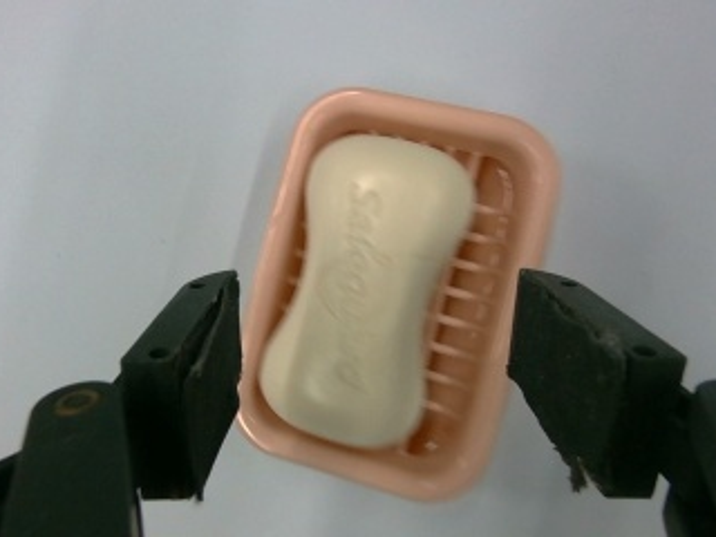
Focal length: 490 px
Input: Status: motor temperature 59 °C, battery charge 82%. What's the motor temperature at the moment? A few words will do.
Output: 59 °C
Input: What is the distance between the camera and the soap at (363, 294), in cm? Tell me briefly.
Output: It's 14.3 cm away.
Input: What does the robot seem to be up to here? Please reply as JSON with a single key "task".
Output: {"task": "reaching for a soap dish with soap in it"}
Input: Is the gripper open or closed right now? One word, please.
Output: Open
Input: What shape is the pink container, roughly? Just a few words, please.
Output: Rectangle with rounded corners
